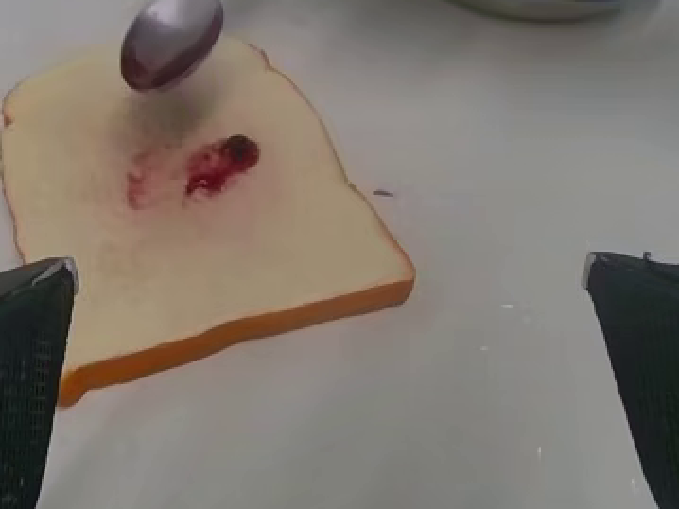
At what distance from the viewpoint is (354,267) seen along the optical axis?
23.9 centimetres

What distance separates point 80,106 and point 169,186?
0.055 metres

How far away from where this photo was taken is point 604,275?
0.343 feet

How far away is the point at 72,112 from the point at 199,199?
6.7cm

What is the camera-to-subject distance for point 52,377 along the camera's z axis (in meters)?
0.091

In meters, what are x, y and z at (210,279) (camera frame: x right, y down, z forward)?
(-0.040, 0.008, 0.231)

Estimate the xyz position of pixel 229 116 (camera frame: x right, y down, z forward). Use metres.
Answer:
(-0.041, -0.052, 0.276)

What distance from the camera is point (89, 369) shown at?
20.8 cm

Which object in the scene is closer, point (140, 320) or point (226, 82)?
point (140, 320)

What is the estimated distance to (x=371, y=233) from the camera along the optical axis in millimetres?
249

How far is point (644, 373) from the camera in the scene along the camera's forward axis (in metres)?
0.093

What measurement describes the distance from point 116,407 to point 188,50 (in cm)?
12.6

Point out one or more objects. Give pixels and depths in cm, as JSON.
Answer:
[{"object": "spoon", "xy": [178, 36], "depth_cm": 25.4}, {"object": "bread slice", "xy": [235, 241], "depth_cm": 24.2}]

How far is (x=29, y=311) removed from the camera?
0.083 meters

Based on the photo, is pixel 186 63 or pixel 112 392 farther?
pixel 186 63

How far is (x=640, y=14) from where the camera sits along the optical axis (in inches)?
13.47

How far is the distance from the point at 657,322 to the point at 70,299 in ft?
0.243
